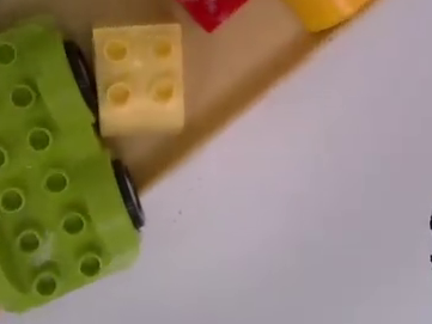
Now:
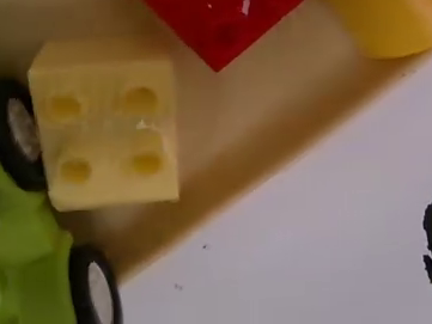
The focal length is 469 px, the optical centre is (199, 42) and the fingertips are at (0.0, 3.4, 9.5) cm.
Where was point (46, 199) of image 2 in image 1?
[96, 119]
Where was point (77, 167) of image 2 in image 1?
[119, 94]
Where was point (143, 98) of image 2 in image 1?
[162, 49]
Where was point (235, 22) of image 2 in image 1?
out of view
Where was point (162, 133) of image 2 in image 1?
[173, 72]
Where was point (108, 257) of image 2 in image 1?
[131, 179]
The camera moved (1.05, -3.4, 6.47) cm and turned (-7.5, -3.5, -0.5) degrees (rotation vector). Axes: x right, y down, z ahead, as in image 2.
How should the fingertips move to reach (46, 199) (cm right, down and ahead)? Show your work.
In image 1: (96, 119)
Lens distortion: small
Without the rotation = (96, 119) rotated by (7.5, 3.5, 0.5) degrees = (126, 56)
Shift in y = 56 − 199 = -143 px
Pixels from centre = 56 − 42 = 14 px
Depth = (focal length × move down − pixels from centre × move ahead) / shift = (469 × (-3.4) − 14 × 6.47) / (-143) = (-1594.6 − 90.58) / (-143) = -1685.18 / (-143) = 11.8 cm
Right of the camera = (x − centre x) × depth / focal length = (46 − 199) × 11.8 / 469 = -3.8 cm
Down from the camera = (y − centre y) × depth / focal length = (199 − 42) × 11.8 / 469 = 4.0 cm
Offset = (right, down, depth) − fingertips = (-3.8, 4.0, 11.8) − (0.0, 3.4, 9.5) = (-3.8, 0.6, 2.3) cm
If I closed now, would that point be between the fingertips? no
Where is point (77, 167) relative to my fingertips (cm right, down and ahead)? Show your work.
In image 1: (119, 94)
Lens distortion: small
Without the rotation = (119, 94) rotated by (7.5, 3.5, 0.5) degrees = (148, 32)
Shift in y = 32 − 167 = -135 px
Pixels from centre = 32 − 42 = -10 px
Depth = (focal length × move down − pixels from centre × move ahead) / shift = (469 × (-3.4) − (-10) × 6.47) / (-135) = (-1594.6 − (-64.7)) / (-135) = -1529.9 / (-135) = 11.3 cm
Right of the camera = (x − centre x) × depth / focal length = (77 − 199) × 11.3 / 469 = -2.9 cm
Down from the camera = (y − centre y) × depth / focal length = (167 − 42) × 11.3 / 469 = 3.0 cm
Offset = (right, down, depth) − fingertips = (-2.9, 3.0, 11.3) − (0.0, 3.4, 9.5) = (-2.9, -0.4, 1.8) cm
If I closed now, would that point be between the fingertips? no
